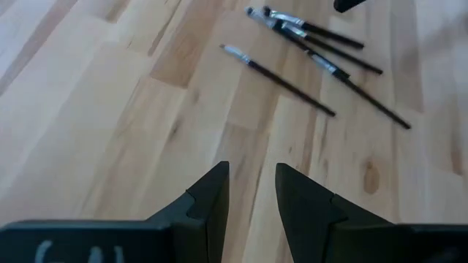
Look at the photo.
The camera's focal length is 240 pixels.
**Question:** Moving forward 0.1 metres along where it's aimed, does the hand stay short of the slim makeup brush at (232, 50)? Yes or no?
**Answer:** yes

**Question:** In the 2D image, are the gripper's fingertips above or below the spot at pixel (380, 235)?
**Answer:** above

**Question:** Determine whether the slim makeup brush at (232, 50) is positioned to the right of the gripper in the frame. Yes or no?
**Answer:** no

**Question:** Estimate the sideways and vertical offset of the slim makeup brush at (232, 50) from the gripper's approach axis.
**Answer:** 0.014 metres left / 0.053 metres up

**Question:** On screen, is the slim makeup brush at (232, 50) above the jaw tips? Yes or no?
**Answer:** yes

